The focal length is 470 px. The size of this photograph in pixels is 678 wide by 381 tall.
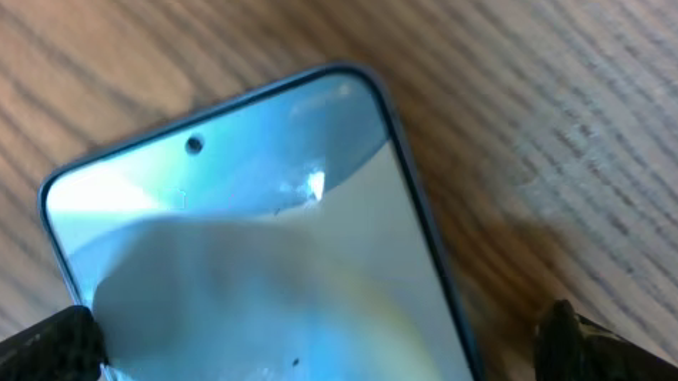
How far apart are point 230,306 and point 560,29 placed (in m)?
0.088

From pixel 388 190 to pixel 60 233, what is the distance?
0.070 meters

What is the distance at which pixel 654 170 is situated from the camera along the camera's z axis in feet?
0.312

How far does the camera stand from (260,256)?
0.095 metres

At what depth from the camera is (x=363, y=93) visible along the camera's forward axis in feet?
0.290

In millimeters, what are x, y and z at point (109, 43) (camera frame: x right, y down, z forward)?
(-51, -32, 99)

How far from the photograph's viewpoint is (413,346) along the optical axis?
96mm

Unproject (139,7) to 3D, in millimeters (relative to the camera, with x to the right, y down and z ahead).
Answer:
(-43, -40, 97)

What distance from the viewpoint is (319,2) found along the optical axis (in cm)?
9.4

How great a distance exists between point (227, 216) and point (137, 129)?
1.20 inches

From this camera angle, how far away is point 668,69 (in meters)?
0.091

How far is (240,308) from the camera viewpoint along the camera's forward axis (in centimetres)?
9.8

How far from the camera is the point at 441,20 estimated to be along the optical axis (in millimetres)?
93

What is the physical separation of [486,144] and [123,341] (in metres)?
0.088

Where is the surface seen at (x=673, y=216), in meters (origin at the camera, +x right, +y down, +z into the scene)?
(0.068, 0.005, 0.096)

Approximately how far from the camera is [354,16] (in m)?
0.094

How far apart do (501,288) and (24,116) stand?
4.49 inches

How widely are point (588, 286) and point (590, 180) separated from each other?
23mm
